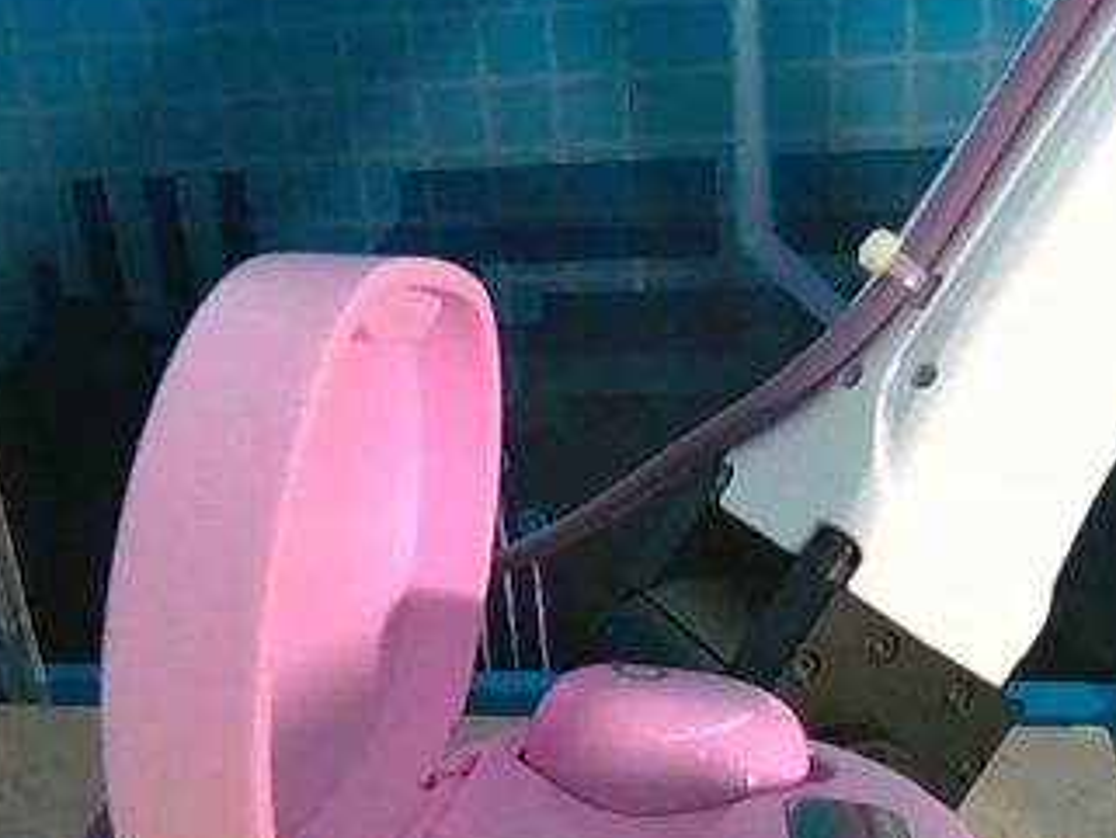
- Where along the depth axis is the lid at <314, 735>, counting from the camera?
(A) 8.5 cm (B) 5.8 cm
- A
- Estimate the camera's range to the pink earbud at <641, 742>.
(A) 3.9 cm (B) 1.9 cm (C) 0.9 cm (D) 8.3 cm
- D
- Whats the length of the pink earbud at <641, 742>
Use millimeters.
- 18 mm
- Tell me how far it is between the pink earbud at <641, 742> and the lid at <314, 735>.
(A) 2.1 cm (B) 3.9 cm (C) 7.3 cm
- A
